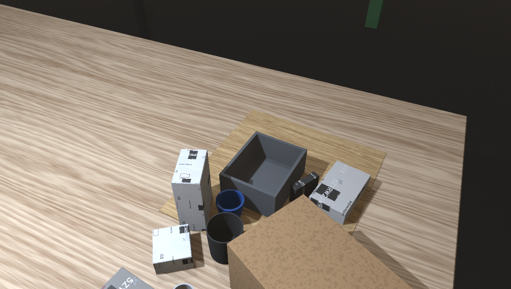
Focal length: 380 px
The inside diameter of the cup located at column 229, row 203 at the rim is 4 cm.
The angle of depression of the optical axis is 42°.
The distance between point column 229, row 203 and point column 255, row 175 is 9 cm.
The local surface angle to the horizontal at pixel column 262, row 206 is 90°.
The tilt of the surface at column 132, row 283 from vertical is 90°.
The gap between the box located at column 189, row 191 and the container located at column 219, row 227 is 2 cm.
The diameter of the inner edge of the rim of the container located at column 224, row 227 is 5 cm.
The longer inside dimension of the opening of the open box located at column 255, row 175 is 12 cm.
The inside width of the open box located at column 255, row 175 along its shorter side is 9 cm.
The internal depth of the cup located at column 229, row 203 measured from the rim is 4 cm.
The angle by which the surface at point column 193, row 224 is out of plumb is 0°.
